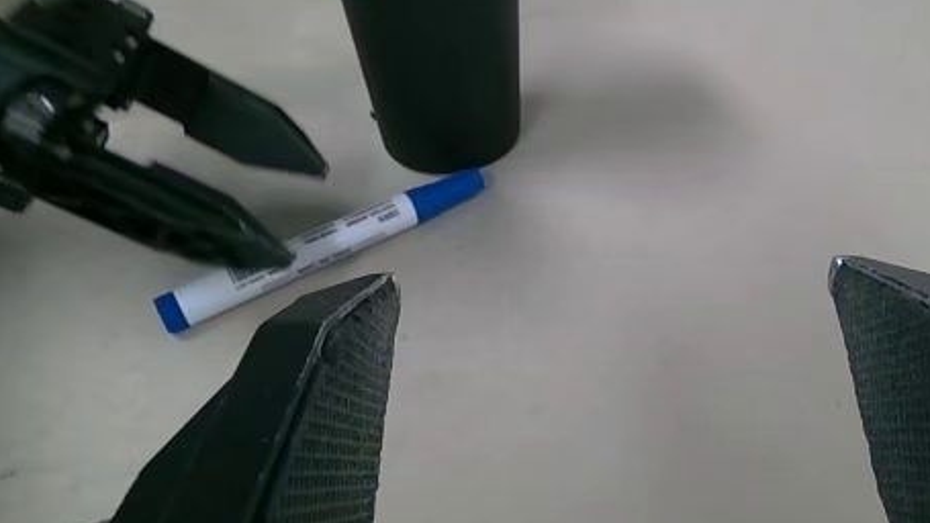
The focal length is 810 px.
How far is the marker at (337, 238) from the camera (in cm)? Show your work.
Real span ~ 12.5 cm
Edges: (162, 318), (483, 173)
Apparent span = sqrt((483 - 162)**2 + (318 - 173)**2) = 352 px
Depth = focal length * real span / apparent span = 810 * 12.5 / 352 = 28.8 cm
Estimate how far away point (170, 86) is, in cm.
29.0
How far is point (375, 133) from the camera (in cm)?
35.5
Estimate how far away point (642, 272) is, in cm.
27.8
